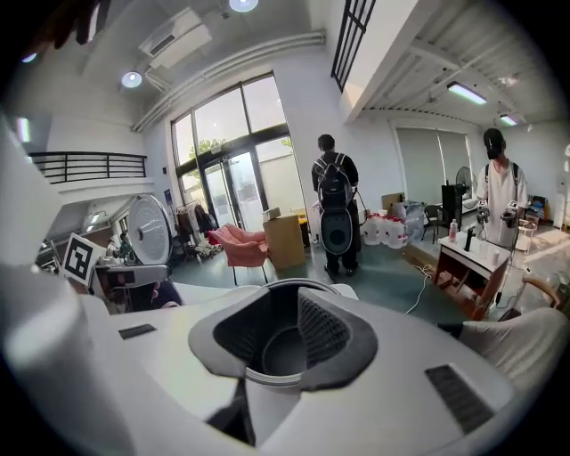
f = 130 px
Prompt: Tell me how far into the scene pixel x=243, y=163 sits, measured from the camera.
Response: 3.096 m

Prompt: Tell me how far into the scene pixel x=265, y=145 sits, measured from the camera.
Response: 2.968 m

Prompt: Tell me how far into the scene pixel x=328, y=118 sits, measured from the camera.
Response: 2.360 m

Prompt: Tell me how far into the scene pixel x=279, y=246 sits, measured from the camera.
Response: 1.989 m

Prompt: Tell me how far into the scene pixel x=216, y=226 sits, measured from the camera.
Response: 3.383 m

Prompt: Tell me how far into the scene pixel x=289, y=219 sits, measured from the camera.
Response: 1.951 m

